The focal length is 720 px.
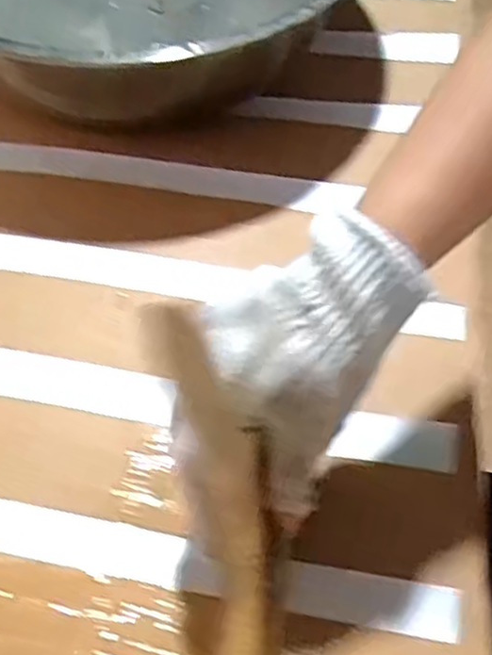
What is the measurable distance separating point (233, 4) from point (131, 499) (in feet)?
1.26

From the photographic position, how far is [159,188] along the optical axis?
1.646 ft

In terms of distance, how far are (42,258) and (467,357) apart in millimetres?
435

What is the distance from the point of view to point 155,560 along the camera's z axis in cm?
37.5

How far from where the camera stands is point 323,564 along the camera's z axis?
37.6 centimetres

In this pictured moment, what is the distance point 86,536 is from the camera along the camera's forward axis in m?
0.38

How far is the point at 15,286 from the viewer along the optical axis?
452 mm

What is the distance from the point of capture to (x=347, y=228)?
289 millimetres

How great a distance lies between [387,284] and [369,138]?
0.916 ft

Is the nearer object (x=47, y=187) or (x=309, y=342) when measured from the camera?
(x=309, y=342)

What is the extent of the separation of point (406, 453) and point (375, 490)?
0.03 meters

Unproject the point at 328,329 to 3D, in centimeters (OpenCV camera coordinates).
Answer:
(3.2, 0.0, 28.7)

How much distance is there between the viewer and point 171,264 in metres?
0.46

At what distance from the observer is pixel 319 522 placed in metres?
0.39

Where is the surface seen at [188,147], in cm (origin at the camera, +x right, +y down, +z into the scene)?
(-4.3, -13.3, 52.6)

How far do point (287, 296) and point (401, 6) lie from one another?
0.44 meters

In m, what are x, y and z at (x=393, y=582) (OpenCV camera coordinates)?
(0.073, 0.126, 0.366)

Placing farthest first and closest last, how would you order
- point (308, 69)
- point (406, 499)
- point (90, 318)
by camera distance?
point (308, 69)
point (90, 318)
point (406, 499)

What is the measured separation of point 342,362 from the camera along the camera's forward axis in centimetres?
28.9

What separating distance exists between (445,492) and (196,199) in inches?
9.70

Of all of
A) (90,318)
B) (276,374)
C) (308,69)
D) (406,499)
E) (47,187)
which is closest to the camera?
(276,374)

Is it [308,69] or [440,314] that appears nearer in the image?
[440,314]

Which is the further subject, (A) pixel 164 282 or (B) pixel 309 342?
(A) pixel 164 282
